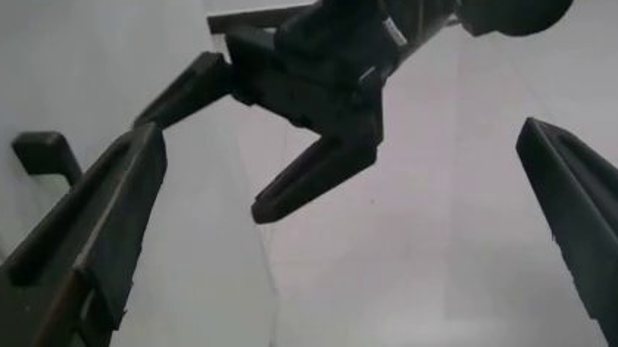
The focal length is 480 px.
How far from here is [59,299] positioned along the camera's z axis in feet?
0.24

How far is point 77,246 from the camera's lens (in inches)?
3.28

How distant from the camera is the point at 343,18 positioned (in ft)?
0.80

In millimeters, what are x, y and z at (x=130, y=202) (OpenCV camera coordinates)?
(-37, 6, 100)

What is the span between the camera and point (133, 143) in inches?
4.41

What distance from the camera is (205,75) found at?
0.27 m

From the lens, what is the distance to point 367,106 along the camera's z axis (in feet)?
0.79

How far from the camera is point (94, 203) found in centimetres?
9.3

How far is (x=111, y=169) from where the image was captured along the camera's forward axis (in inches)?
4.08

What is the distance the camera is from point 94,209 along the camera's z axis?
0.09 m

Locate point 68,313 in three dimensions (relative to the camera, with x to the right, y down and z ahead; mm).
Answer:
(-38, 22, 76)
